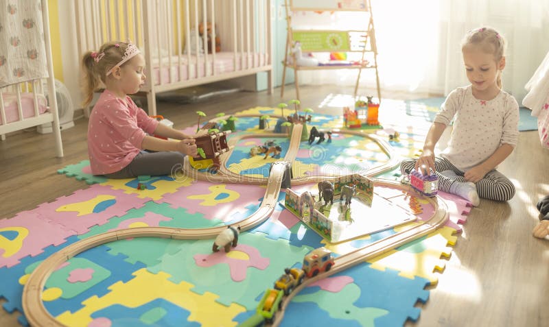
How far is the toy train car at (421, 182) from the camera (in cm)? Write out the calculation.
Endpoints: (409, 182), (438, 182)
Actual size ≈ 10.1 cm
Size in pixels = 438 - 409 = 29 px
Focal length ≈ 490 px
Distance from the camera = focal length × actual size / size in pixels = 490 × 10.1 / 29 = 170.7 cm
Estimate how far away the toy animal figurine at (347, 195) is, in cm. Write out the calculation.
Endpoints: (347, 185), (347, 205)
Actual size ≈ 6.7 cm
Size in pixels = 205 - 185 = 20 px
Distance from the camera = focal length × actual size / size in pixels = 490 × 6.7 / 20 = 164.2 cm
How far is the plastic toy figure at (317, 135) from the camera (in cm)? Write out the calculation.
Endpoints: (316, 127), (316, 143)
Actual size ≈ 8.3 cm
Size in pixels = 143 - 127 = 16 px
Distance from the camera = focal length × actual size / size in pixels = 490 × 8.3 / 16 = 254.2 cm
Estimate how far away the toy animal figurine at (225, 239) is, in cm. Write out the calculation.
Endpoints: (213, 243), (237, 242)
Actual size ≈ 6.9 cm
Size in pixels = √((237 - 213)² + (243 - 242)²) = 24 px
Distance from the camera = focal length × actual size / size in pixels = 490 × 6.9 / 24 = 140.9 cm
